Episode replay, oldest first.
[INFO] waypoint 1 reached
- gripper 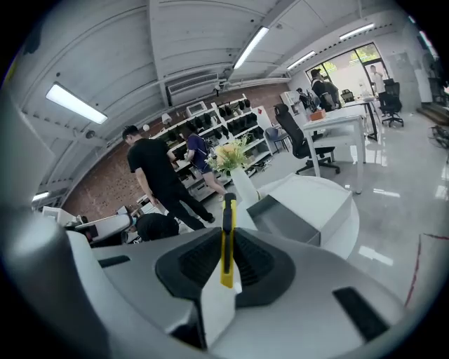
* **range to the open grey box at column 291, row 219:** 0.29 m
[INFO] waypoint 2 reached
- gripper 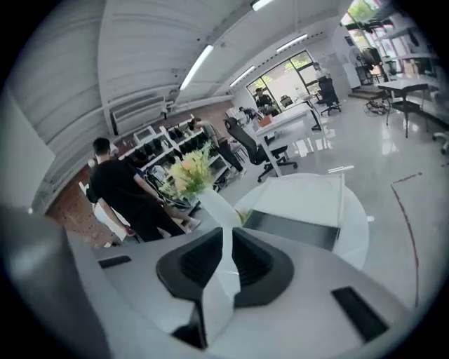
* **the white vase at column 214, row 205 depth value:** 0.33 m
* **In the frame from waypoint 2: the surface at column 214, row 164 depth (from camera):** 3.46 m
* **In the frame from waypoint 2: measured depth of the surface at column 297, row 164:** 1.43 m
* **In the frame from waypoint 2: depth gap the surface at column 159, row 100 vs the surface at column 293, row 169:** 0.48 m
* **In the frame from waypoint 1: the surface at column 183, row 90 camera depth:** 1.96 m
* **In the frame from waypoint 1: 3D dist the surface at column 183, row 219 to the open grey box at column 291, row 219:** 1.23 m
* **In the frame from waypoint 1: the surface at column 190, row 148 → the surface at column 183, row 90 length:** 1.64 m
